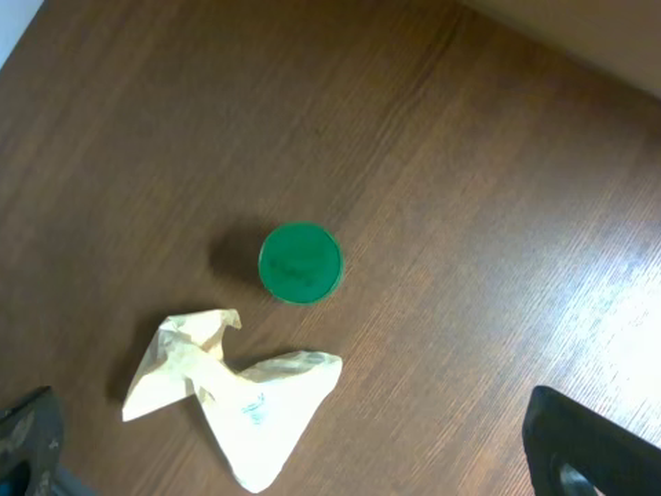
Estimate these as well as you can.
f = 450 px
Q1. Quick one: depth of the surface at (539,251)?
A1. About 0.426 m from the camera.

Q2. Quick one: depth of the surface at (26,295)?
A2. About 0.451 m from the camera.

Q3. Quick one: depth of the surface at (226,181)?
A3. About 0.448 m from the camera.

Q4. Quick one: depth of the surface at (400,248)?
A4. About 0.432 m from the camera.

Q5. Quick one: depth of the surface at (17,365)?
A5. About 0.444 m from the camera.

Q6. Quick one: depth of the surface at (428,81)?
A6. About 0.446 m from the camera.

